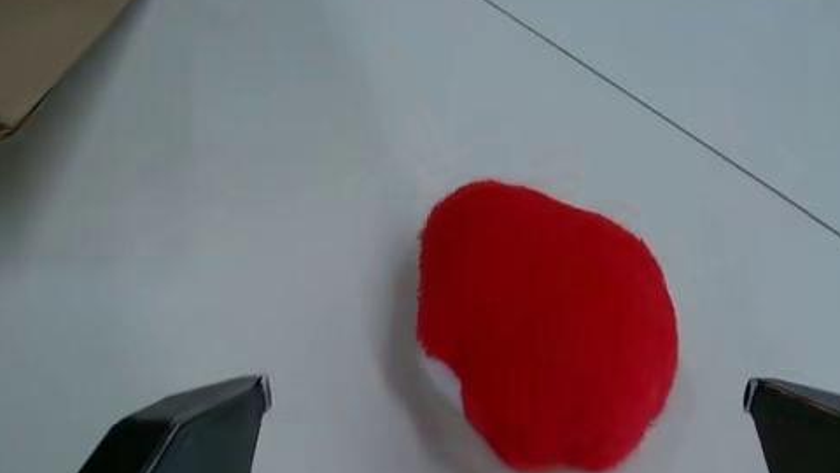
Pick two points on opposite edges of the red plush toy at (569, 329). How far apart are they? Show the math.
Real size ~ 6.3 cm
Endpoints: (417, 322), (677, 335)
Apparent size = sqrt((677 - 417)**2 + (335 - 322)**2) = 260 px
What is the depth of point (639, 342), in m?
0.157
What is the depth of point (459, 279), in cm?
16.1
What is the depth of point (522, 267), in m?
0.161
